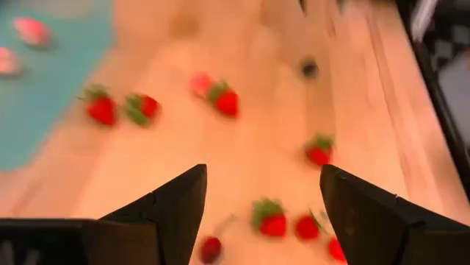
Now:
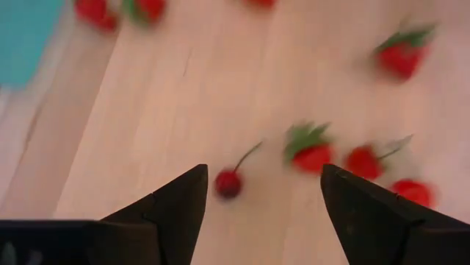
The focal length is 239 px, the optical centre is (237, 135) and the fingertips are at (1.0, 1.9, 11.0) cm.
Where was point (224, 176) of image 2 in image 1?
[205, 243]
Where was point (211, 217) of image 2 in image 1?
out of view
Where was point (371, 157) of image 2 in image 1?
[313, 221]
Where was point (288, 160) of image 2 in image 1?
[255, 229]
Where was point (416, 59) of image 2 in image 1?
[327, 157]
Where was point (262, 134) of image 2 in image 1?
[233, 209]
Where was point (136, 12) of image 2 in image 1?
[137, 114]
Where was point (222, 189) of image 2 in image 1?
[204, 255]
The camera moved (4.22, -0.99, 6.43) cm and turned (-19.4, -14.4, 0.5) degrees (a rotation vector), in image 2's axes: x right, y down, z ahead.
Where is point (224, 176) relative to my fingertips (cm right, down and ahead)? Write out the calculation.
Same point in image 1: (205, 243)
Lens distortion: small
Corrected for the turn = (205, 243) rotated by (19.4, 14.4, -0.5) degrees = (267, 155)
Shift in x = 267 - 224 = 43 px
Pixels from centre = 267 - 237 = 30 px
Depth = (focal length * move right - pixels from centre * move ahead) / shift = (239 * 4.22 - 30 * 6.43) / 43 = (1008.58 - 192.9) / 43 = 815.68 / 43 = 19.0 cm
Right of the camera = (x - centre x) * depth / focal length = (224 - 237) * 19.0 / 239 = -1.0 cm
Down from the camera = (y - centre y) * depth / focal length = (176 - 135) * 19.0 / 239 = 3.3 cm
Offset = (right, down, depth) - fingertips = (-1.0, 3.3, 19.0) - (1.0, 1.9, 11.0) = (-2.0, 1.4, 8.0) cm
Would the fingertips close on that exact spot? no
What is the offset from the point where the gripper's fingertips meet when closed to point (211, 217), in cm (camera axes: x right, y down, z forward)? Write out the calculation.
Same point in image 1: out of view, so can't triangulate
Depth by eye: about 18.7 cm
Right of the camera = (x - centre x) * depth / focal length = (211 - 237) * 18.7 / 239 = -2.0 cm
Down from the camera = (y - centre y) * depth / focal length = (217 - 135) * 18.7 / 239 = 6.4 cm
Offset = (right, down, depth) - fingertips = (-2.0, 6.4, 18.7) - (1.0, 1.9, 11.0) = (-3.0, 4.5, 7.7) cm
Would the fingertips close on that exact spot? no
